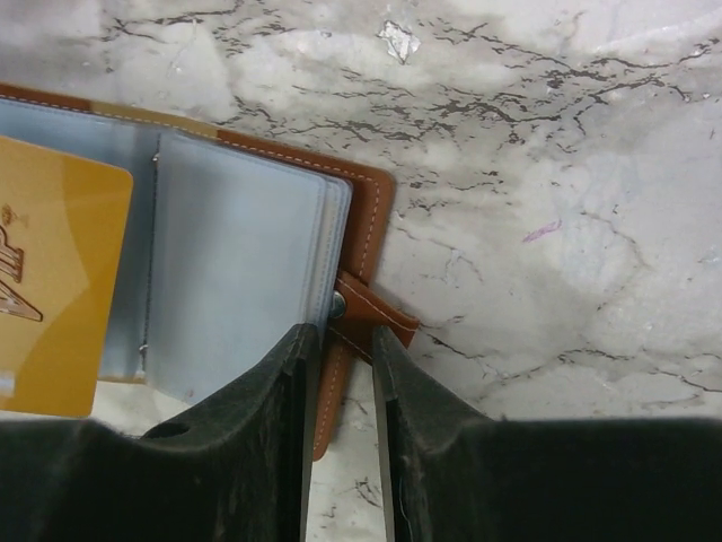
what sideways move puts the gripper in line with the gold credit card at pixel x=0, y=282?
Approximately 9 centimetres left.

